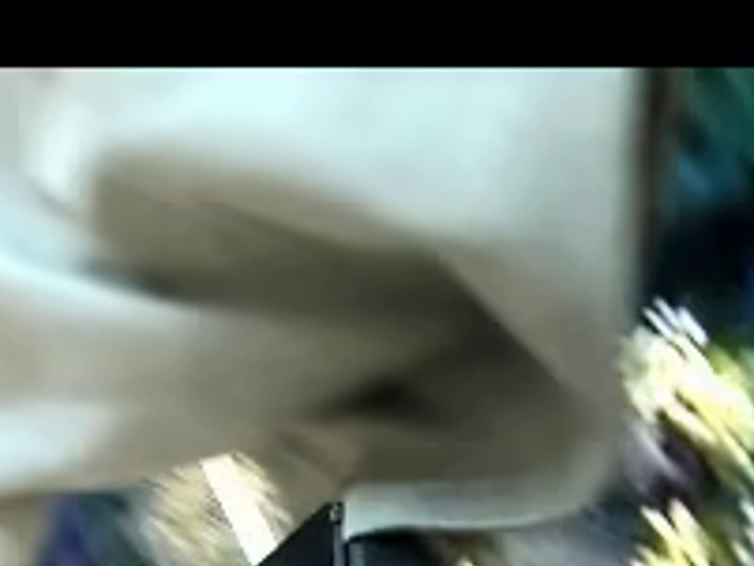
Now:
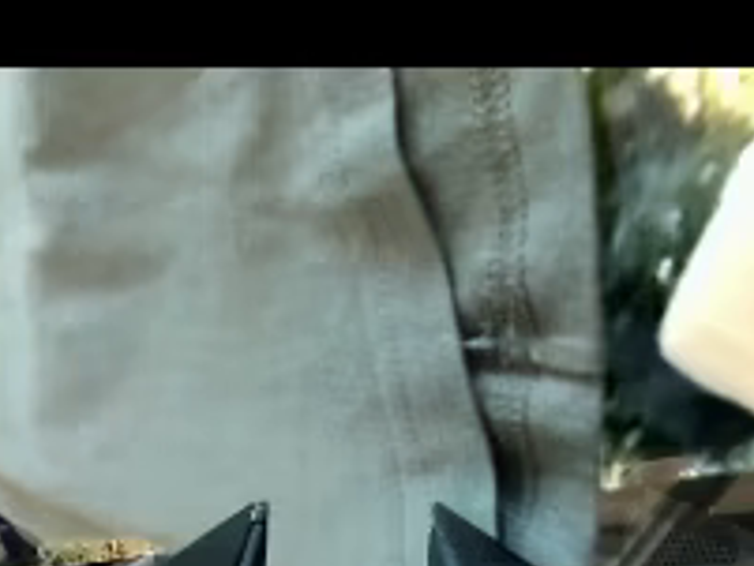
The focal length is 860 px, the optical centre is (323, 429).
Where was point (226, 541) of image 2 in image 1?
on the gripper
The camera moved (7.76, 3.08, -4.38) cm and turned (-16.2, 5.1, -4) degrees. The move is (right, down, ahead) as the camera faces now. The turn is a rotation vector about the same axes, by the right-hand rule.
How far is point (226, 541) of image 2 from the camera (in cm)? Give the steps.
Match in image 1: it moves with the camera, so can't triangulate
Depth ≈ 14.5 cm
